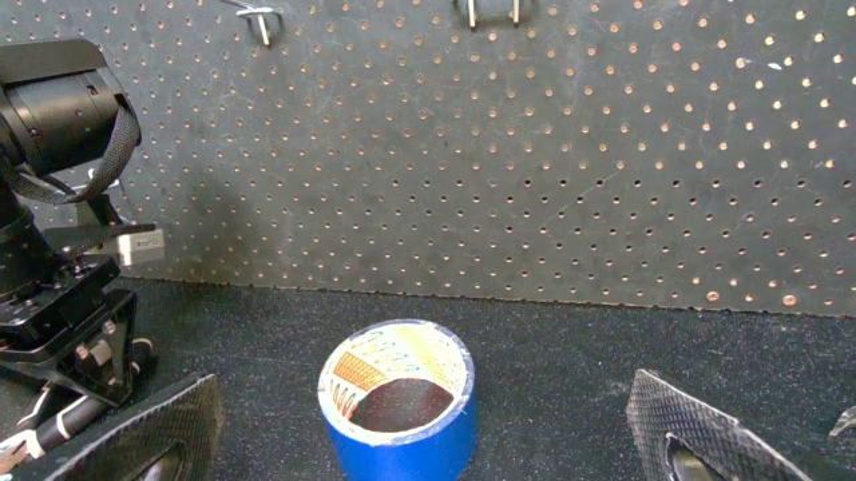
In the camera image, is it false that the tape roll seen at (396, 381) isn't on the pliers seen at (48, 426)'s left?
no
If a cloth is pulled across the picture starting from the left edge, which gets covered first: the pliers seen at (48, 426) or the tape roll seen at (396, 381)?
the pliers
